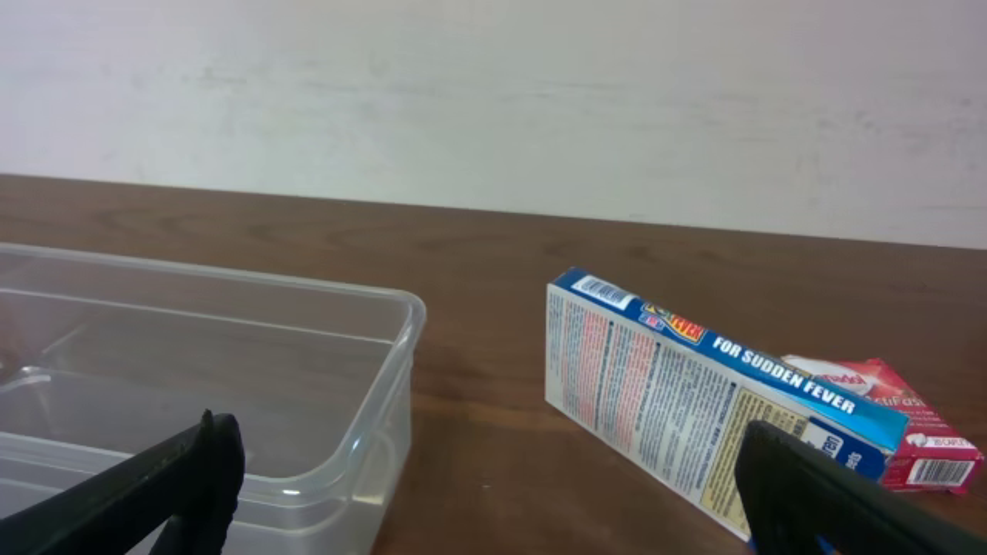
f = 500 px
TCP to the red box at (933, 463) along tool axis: 13.7 cm
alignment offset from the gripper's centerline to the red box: right 24.5 cm, down 13.8 cm
